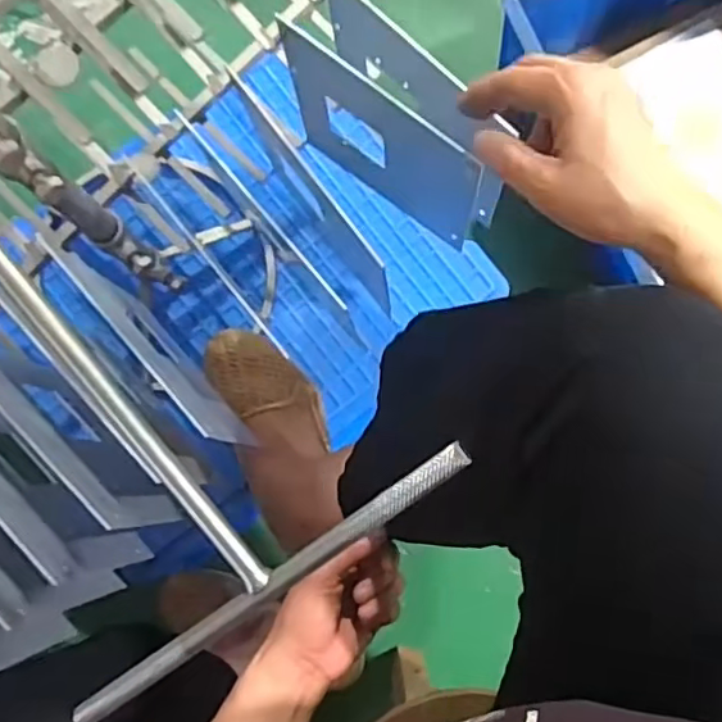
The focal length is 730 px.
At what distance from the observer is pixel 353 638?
530 mm

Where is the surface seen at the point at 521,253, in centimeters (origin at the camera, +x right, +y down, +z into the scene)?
(16.5, -10.2, 73.8)

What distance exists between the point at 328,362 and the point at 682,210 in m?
0.45

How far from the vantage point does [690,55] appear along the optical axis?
857 mm

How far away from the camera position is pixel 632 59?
87.9cm

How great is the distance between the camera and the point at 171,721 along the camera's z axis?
60.3 centimetres

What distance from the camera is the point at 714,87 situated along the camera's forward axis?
2.712 feet

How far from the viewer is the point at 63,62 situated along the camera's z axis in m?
0.51

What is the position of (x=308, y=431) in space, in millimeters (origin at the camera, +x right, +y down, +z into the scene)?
(-45, 73, 710)

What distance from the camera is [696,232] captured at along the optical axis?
34.9 cm

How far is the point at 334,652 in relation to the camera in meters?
0.51

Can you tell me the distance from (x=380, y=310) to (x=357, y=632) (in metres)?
0.34

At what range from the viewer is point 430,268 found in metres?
0.76

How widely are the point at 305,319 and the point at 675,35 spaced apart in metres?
0.57

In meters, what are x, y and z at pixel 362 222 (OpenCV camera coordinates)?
(0.008, -0.128, 0.752)

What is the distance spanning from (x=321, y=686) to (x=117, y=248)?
390mm
